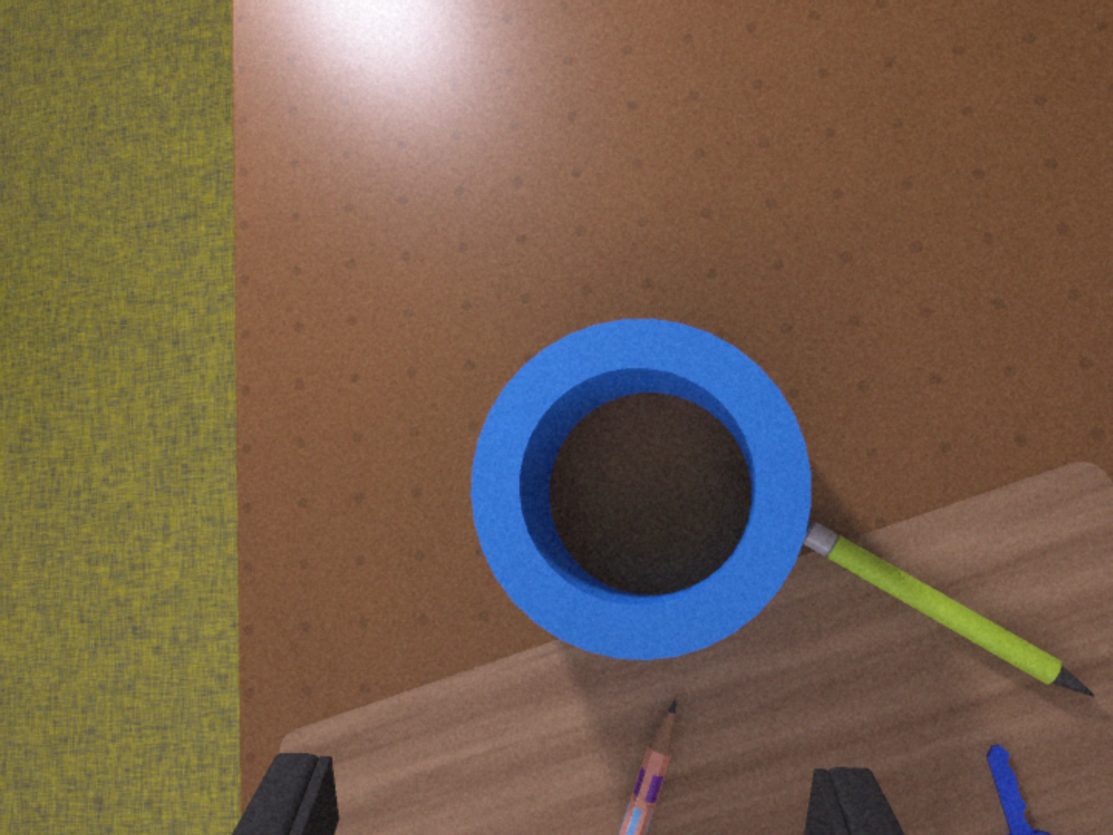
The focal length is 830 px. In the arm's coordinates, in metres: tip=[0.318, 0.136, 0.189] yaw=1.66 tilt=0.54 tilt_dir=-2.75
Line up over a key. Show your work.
Key: pixel (1010, 792)
Going straight down, the gripper lands at: (655, 653)
Error right in the picture ≈ 0.112 m
Error up in the picture ≈ -0.045 m
Picture right, in the arm's axes = (cos(yaw), sin(yaw)) = (cos(1.66), sin(1.66)) = (-0.089, 0.996)
Picture up, in the arm's axes = (-sin(yaw), cos(yaw)) = (-0.996, -0.089)
Move = error right · picture right + error up · picture up = 0.112 · (-0.089, 0.996) + (-0.045) · (-0.996, -0.089) = (0.035, 0.116) m
Goal = tip + move = (0.318, 0.136) + (0.035, 0.116) = (0.353, 0.252) m
Length of the move = √(0.035² + 0.116²) = 0.121 m
Lined up before moving (within 0.02 m)? 0.121 ≥ 0.02, so no
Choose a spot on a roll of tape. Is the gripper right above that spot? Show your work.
Roll of tape: pixel (535, 446)
Going straight down, the gripper lands at: (655, 653)
Error right in the picture ≈ -0.042 m
Error up in the picture ≈ 0.066 m
Picture right, in the arm's axes = (cos(yaw), sin(yaw)) = (cos(1.66), sin(1.66)) = (-0.089, 0.996)
Picture up, in the arm's axes = (-sin(yaw), cos(yaw)) = (-0.996, -0.089)
Move = error right · picture right + error up · picture up = -0.042 · (-0.089, 0.996) + 0.066 · (-0.996, -0.089) = (-0.062, -0.048) m
Goal = tip + move = (0.318, 0.136) + (-0.062, -0.048) = (0.256, 0.088) m
Length of the move = √((-0.062)² + (-0.048)²) = 0.078 m
Lined up (within 0.02 m)? 0.078 ≥ 0.02, so no
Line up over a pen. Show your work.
Pen: pixel (942, 608)
Going straight down, the gripper lands at: (655, 653)
Error right in the picture ≈ 0.093 m
Error up in the picture ≈ 0.013 m
Picture right, in the arm's axes = (cos(yaw), sin(yaw)) = (cos(1.66), sin(1.66)) = (-0.089, 0.996)
Picture up, in the arm's axes = (-sin(yaw), cos(yaw)) = (-0.996, -0.089)
Move = error right · picture right + error up · picture up = 0.093 · (-0.089, 0.996) + 0.013 · (-0.996, -0.089) = (-0.021, 0.091) m
Goal = tip + move = (0.318, 0.136) + (-0.021, 0.091) = (0.297, 0.227) m
Length of the move = √((-0.021)² + 0.091²) = 0.093 m
Lined up before moving (within 0.02 m)? 0.093 ≥ 0.02, so no
